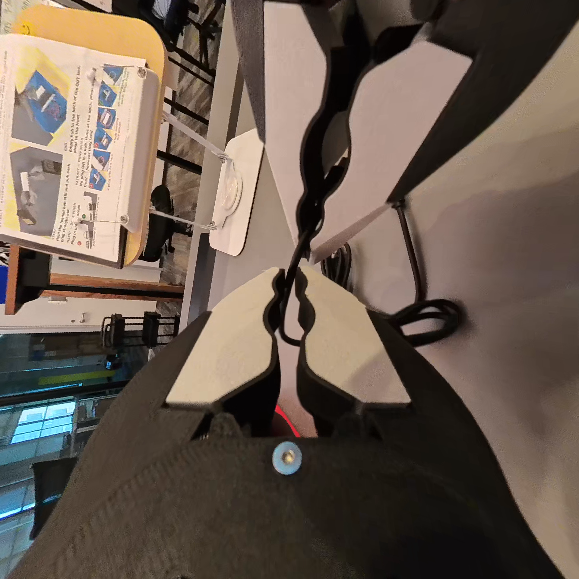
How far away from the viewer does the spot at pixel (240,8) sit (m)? 0.077 m or so.
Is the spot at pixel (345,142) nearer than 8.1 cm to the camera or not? no
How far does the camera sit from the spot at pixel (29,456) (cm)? 413.8 cm from the camera.
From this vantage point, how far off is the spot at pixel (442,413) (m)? Roughly 0.060 m from the viewpoint.
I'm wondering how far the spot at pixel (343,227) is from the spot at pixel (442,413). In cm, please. About 7.6 cm, straight-line.
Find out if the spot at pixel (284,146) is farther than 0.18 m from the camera no
